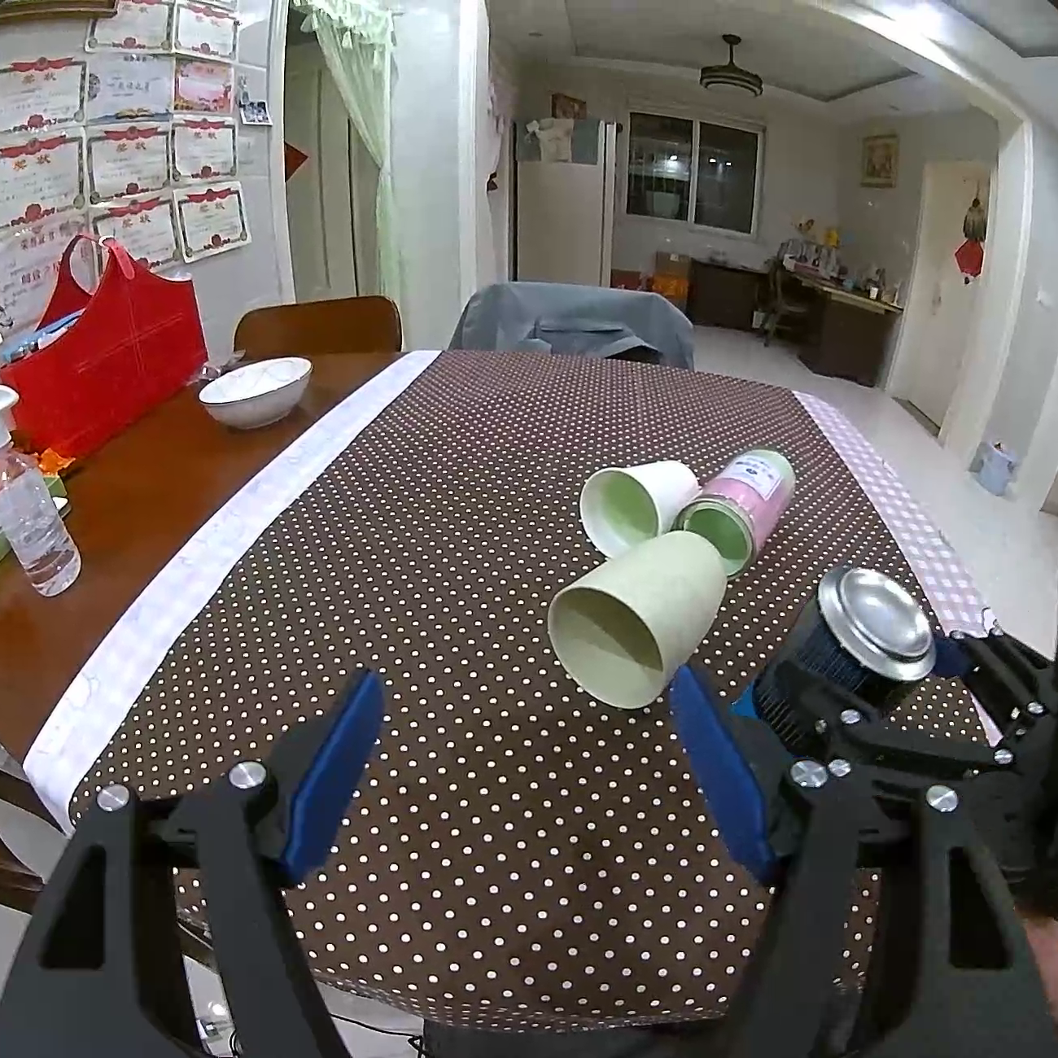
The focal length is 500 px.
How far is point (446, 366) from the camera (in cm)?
75.4
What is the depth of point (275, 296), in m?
1.313
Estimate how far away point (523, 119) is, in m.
2.760
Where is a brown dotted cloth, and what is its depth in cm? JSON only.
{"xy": [531, 865], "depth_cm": 20.2}
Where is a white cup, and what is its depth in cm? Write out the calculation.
Pixel: (626, 504)
Endpoints: (584, 526), (692, 471)
Span in pixels = √((692 − 584)² + (526 − 471)²) = 121 px
Actual span ≈ 10.0 cm
Distance = focal length × actual span / span in pixels = 500 × 10.0 / 121 = 41.3 cm
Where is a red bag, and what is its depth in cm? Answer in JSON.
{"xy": [133, 347], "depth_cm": 62.0}
